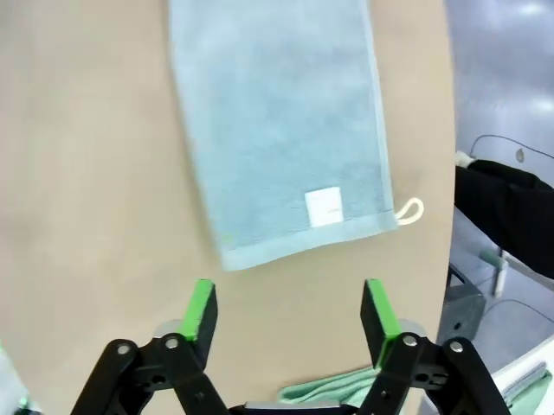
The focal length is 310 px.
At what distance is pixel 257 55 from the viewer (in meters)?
0.248

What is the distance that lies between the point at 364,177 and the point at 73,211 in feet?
0.934

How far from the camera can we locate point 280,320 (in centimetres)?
32.2

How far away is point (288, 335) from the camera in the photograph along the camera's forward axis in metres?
0.329

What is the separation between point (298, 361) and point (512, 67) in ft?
5.979

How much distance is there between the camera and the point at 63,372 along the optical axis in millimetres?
296

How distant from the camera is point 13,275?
0.257 m

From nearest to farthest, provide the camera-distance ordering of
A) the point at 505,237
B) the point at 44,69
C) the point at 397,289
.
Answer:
the point at 44,69 < the point at 397,289 < the point at 505,237

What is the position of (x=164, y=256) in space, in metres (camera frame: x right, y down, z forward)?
(-0.108, 0.040, 0.283)

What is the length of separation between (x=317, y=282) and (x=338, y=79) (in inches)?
7.91

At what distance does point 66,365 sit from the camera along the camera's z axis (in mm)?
295

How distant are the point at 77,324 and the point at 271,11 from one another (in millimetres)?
377

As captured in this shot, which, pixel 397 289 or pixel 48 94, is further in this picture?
pixel 397 289

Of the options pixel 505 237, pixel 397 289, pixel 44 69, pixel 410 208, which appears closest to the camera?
pixel 44 69

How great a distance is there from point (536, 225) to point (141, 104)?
859mm

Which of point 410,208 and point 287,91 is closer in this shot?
point 287,91

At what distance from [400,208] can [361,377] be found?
0.219 metres

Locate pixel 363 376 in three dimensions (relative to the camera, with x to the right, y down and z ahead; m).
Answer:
(0.108, 0.207, 0.354)

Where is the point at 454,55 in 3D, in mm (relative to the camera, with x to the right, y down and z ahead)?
(817, -740, 1168)

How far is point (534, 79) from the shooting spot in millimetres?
1265

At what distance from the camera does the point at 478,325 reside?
1.012 metres

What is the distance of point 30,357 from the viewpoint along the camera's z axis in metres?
0.284

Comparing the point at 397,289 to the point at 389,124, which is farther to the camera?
the point at 397,289
